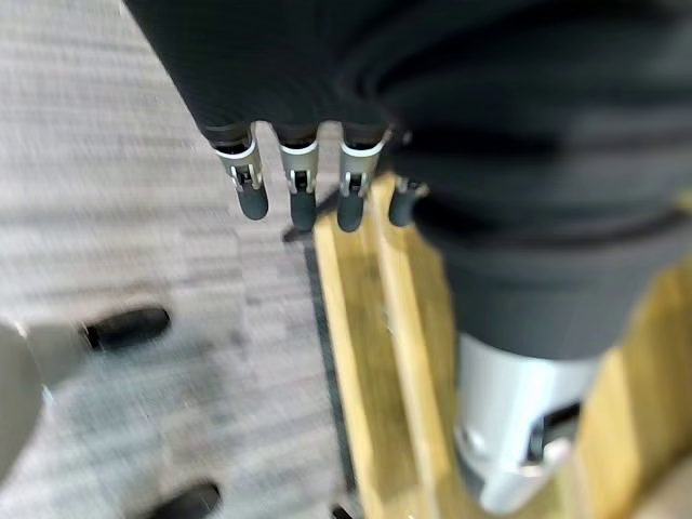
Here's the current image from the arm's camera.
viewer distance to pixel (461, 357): 7.6 cm
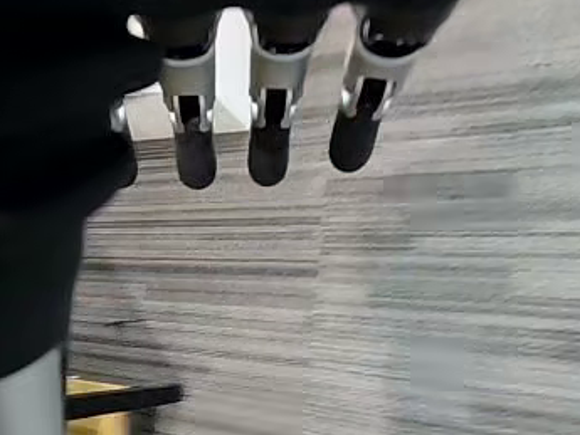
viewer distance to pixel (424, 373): 60.4 cm
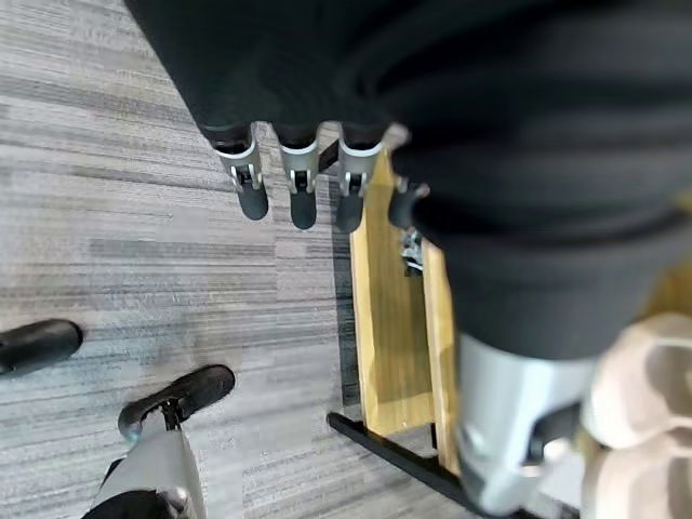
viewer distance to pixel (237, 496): 58.8 cm
